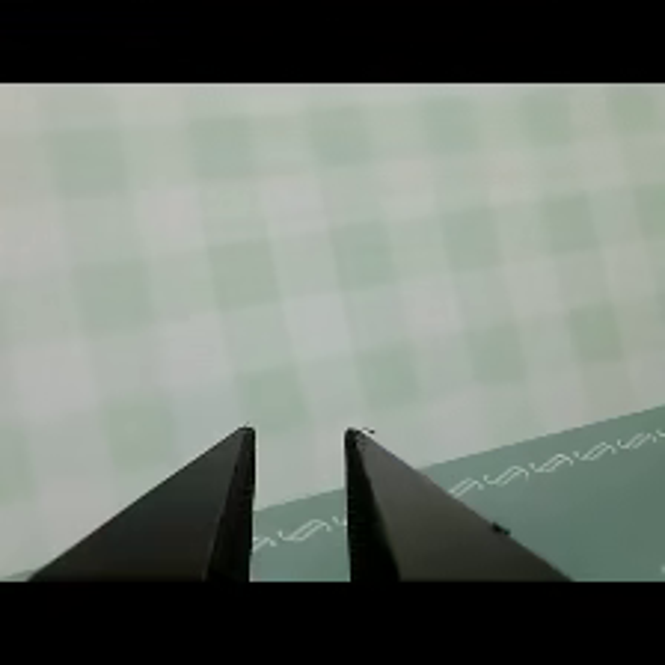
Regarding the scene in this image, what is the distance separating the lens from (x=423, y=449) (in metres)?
0.449

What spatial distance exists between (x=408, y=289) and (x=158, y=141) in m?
0.179

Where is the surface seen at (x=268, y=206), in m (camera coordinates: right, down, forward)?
(-0.025, -0.085, 0.439)

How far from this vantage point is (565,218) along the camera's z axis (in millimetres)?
498

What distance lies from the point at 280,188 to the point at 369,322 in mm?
100

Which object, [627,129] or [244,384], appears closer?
[244,384]

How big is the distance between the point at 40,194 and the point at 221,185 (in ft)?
0.340

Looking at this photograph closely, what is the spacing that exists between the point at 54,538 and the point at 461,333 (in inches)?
10.77

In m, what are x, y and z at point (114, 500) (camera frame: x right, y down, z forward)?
(-0.108, 0.086, 0.394)

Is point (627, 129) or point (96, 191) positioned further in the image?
point (627, 129)

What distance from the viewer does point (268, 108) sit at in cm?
44.6

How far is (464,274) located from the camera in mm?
471

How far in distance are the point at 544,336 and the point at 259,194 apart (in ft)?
0.700

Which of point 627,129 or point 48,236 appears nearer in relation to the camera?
point 48,236

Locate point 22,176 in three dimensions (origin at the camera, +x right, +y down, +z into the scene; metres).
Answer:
(-0.161, -0.094, 0.400)

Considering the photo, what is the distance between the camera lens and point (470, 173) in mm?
481

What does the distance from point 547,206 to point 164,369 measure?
11.21 inches

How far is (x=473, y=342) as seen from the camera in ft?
1.533

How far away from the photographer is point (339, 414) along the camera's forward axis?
0.437 meters

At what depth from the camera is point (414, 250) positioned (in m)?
0.463

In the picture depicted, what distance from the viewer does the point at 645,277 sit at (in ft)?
1.676
